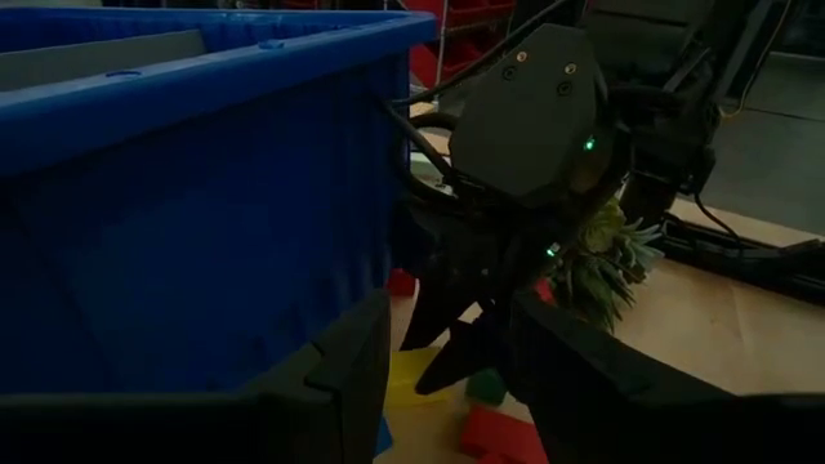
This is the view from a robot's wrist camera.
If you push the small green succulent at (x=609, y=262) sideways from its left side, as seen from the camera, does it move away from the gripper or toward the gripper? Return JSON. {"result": "away from the gripper"}
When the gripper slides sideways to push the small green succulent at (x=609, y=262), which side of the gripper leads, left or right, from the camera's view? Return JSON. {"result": "right"}
